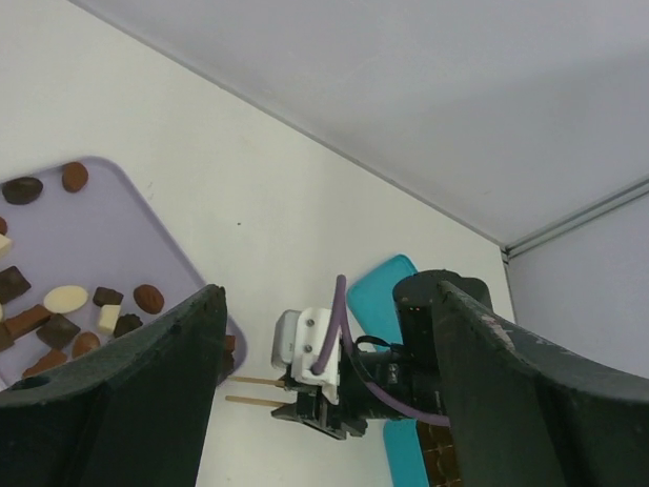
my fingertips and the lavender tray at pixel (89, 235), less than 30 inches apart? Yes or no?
yes
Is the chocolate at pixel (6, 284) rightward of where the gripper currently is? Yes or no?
no
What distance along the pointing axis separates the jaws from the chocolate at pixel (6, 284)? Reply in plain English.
The forward offset of the chocolate at pixel (6, 284) from the gripper's fingertips along the gripper's pointing direction is 14.9 centimetres.
